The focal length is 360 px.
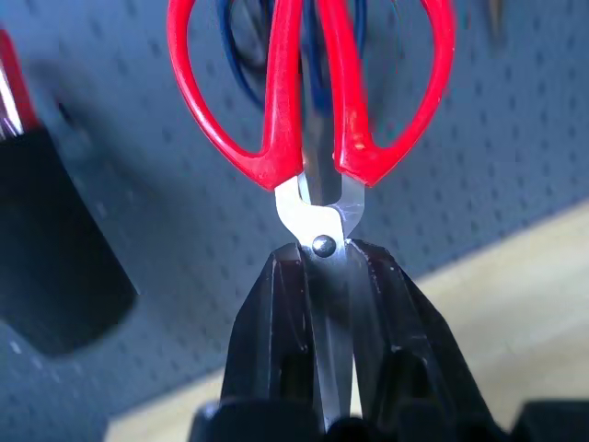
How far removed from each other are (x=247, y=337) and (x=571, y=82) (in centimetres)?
33.1

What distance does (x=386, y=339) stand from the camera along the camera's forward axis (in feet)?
0.22

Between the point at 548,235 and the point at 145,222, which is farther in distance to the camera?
the point at 548,235

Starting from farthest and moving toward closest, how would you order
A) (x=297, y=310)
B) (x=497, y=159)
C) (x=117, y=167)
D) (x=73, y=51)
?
(x=497, y=159) > (x=117, y=167) > (x=73, y=51) > (x=297, y=310)

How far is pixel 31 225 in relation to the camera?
0.17 metres

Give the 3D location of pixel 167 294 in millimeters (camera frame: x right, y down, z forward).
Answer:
(-109, 61, 311)

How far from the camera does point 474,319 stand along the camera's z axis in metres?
0.29

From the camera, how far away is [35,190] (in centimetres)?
17.3

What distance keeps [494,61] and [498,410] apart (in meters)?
0.24

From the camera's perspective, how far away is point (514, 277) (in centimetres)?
30.4

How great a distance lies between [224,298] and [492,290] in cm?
22.9

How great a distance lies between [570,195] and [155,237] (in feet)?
1.20

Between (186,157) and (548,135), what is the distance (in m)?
0.29

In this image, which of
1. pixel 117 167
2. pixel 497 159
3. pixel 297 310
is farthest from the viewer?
pixel 497 159

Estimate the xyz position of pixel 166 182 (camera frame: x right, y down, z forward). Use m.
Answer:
(-0.093, -0.029, 0.262)

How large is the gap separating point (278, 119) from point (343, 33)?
1.14 inches

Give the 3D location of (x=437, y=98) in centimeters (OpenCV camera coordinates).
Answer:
(3.9, -3.4, 9.8)

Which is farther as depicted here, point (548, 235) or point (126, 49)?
point (548, 235)

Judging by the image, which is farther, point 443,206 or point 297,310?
point 443,206

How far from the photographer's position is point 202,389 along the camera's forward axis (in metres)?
0.35

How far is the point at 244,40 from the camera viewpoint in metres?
0.22

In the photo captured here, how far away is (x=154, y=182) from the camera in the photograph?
0.854 feet

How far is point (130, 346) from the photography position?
337 mm
